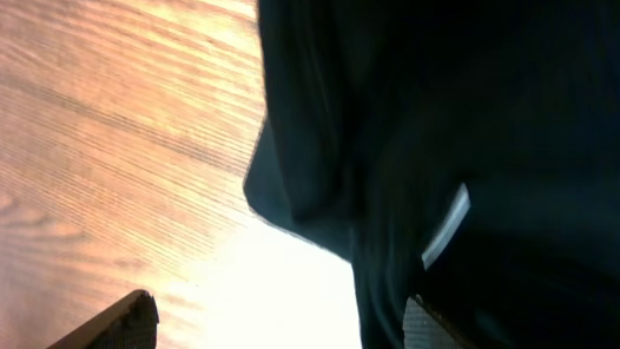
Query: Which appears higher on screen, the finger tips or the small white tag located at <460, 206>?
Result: the small white tag located at <460, 206>
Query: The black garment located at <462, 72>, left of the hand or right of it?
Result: right
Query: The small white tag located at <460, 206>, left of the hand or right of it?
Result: right
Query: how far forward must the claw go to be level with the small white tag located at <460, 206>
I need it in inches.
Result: 3 inches
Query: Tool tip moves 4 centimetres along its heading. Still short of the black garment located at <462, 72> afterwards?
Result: yes
